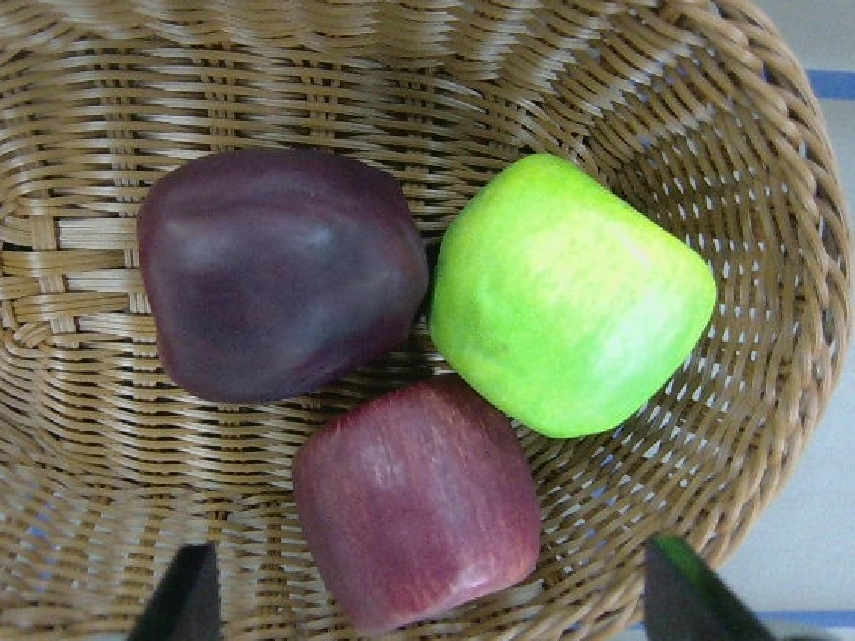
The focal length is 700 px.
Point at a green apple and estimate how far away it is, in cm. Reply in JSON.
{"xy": [571, 303], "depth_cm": 19.1}
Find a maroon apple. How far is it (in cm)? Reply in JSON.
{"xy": [417, 499], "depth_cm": 20.5}
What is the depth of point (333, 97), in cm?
24.4
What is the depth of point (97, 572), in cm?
24.4
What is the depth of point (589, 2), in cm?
20.2
